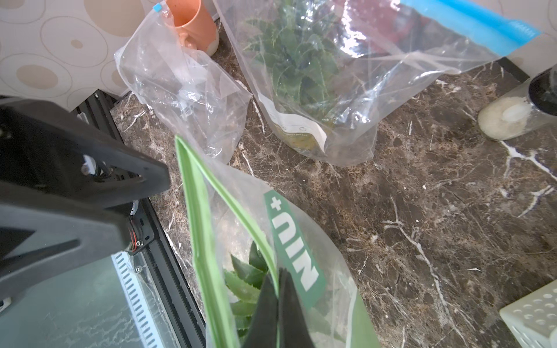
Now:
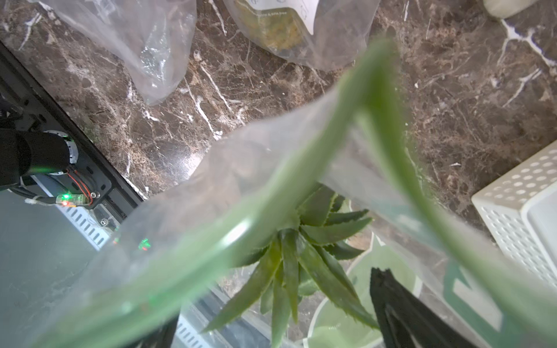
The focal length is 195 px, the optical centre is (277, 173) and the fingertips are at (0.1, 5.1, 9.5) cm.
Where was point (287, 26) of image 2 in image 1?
[308, 139]
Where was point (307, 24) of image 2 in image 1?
[320, 145]
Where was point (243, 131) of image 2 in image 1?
[266, 206]
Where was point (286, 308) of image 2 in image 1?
out of view
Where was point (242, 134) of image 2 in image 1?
[265, 208]
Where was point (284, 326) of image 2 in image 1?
out of view
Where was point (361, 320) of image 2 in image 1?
out of view
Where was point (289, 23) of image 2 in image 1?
[309, 138]
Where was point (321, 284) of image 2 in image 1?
out of view
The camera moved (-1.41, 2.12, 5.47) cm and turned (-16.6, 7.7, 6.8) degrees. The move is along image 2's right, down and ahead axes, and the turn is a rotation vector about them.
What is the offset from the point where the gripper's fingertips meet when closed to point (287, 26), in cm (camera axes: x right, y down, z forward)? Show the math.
In image 1: (308, 139)
Lens distortion: small, but non-square pixels can throw off triangulation
Depth by eye: about 22.5 cm
Right of the camera: about 1.2 cm
Down from the camera: about -15.8 cm
Offset = (right, down, depth) - fingertips = (1.2, -15.8, 22.5) - (0.1, 5.1, 9.5) = (1.1, -20.9, 13.0) cm
If I closed now, would that point be between the fingertips? no
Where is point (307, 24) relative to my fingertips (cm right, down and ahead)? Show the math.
In image 1: (320, 145)
Lens distortion: small, but non-square pixels can throw off triangulation
Depth by eye: about 18.4 cm
Right of the camera: about 2.8 cm
Down from the camera: about -13.1 cm
Offset = (right, down, depth) - fingertips = (2.8, -13.1, 18.4) - (0.1, 5.1, 9.5) = (2.7, -18.2, 8.9) cm
If I closed now, would that point be between the fingertips? no
